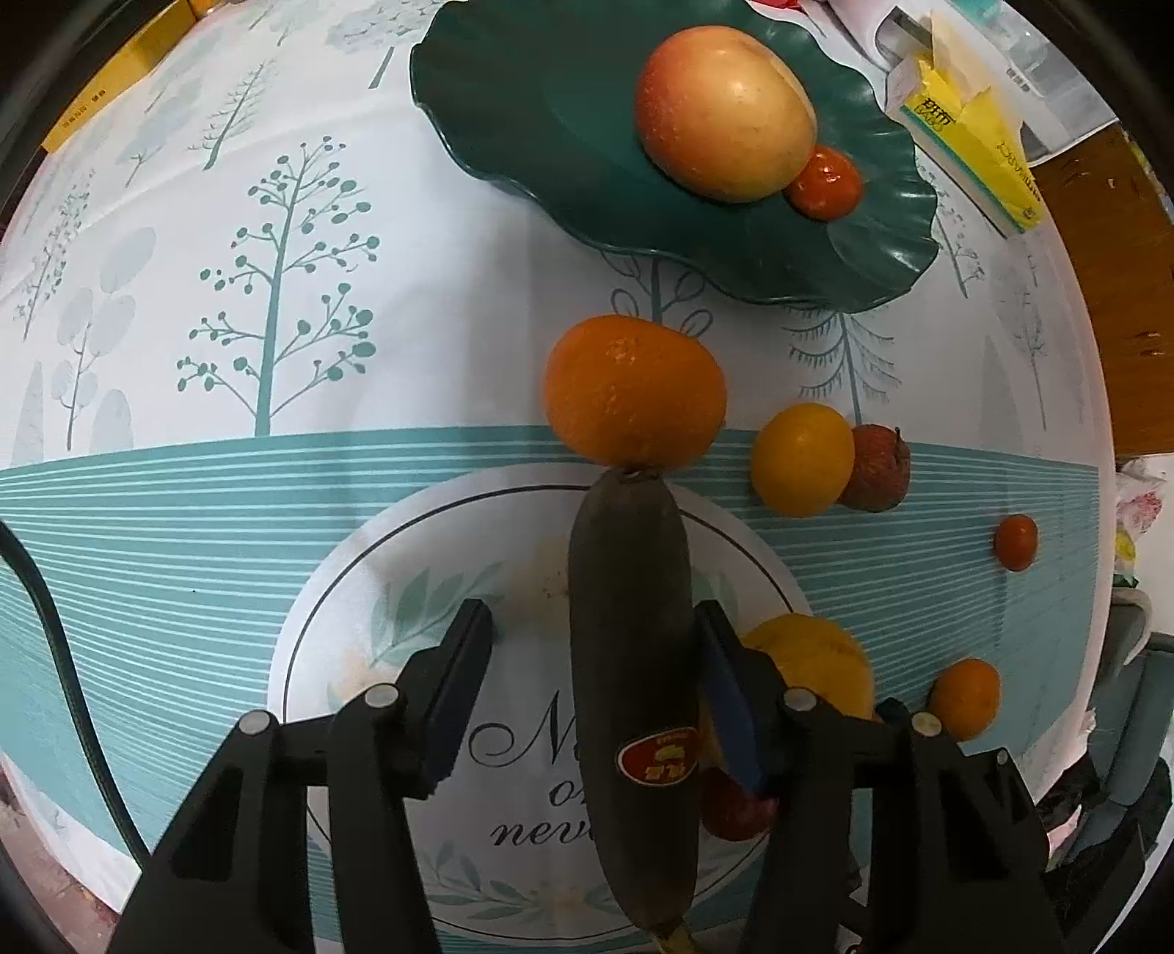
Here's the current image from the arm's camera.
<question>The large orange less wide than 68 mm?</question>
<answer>Yes</answer>
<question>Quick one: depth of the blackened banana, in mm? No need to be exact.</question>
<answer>~96 mm</answer>
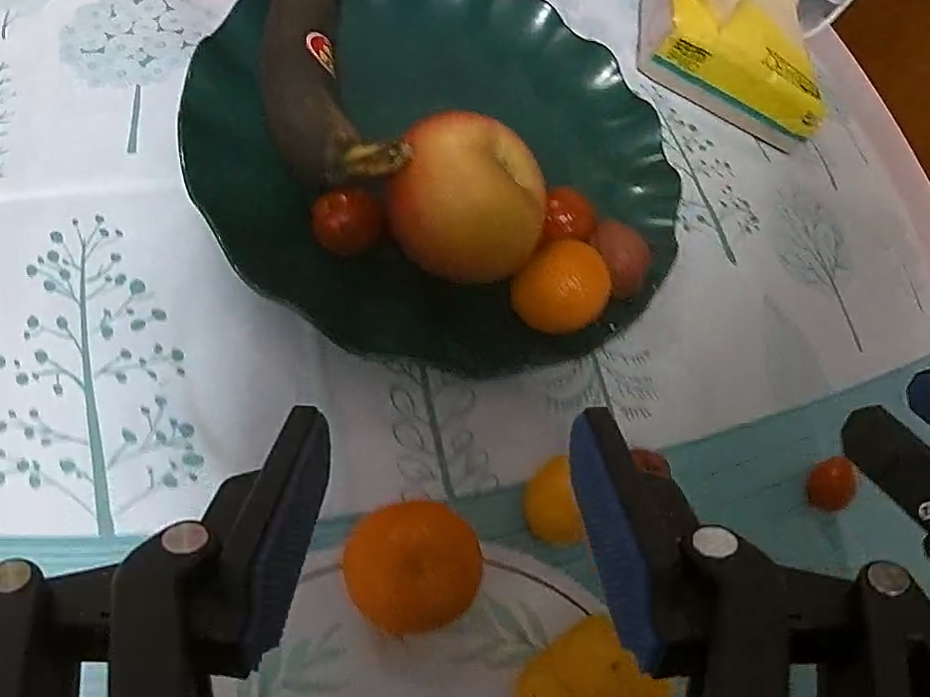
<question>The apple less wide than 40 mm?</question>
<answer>No</answer>
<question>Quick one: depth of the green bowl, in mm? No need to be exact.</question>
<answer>~328 mm</answer>
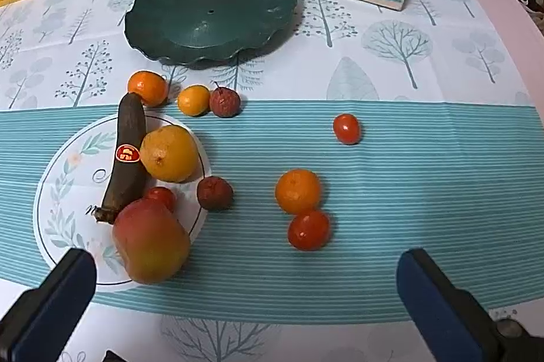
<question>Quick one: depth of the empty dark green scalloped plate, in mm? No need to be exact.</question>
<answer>~481 mm</answer>
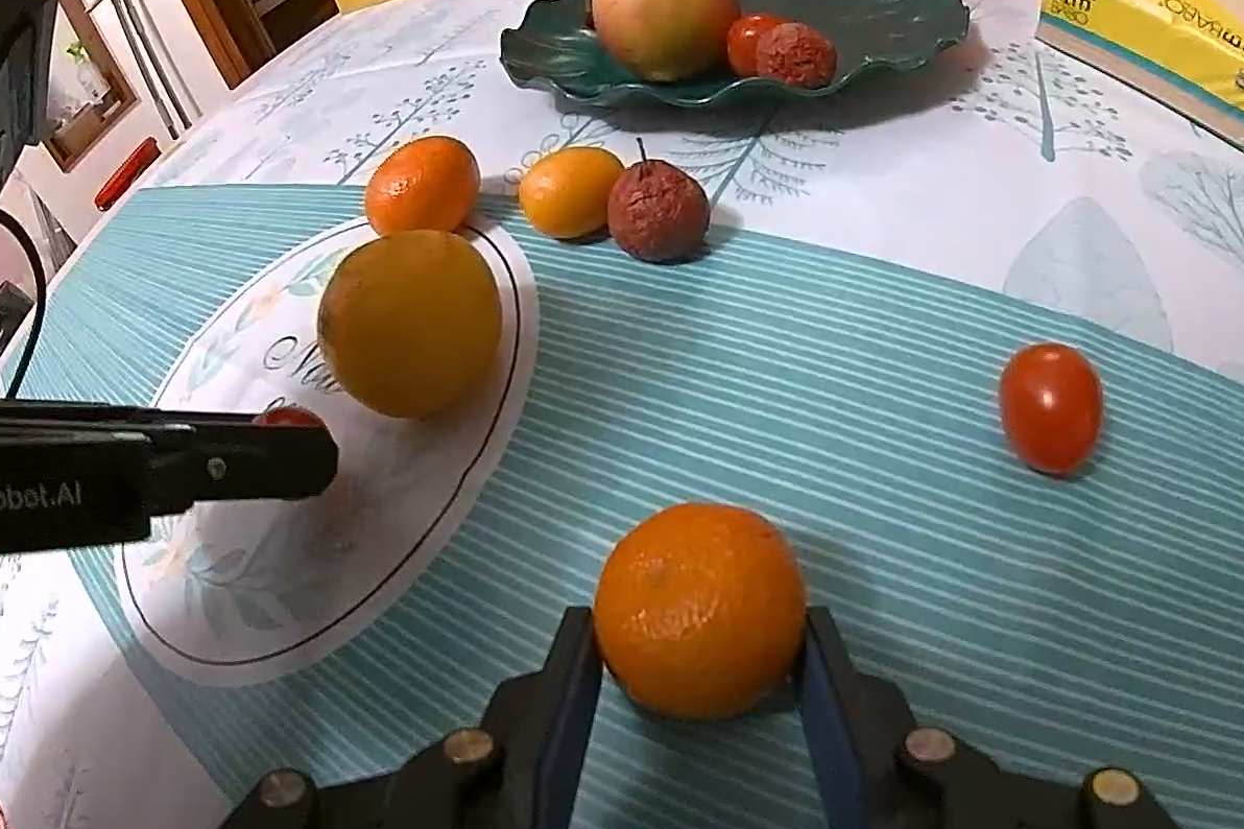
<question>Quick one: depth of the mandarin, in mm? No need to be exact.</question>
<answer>~101 mm</answer>
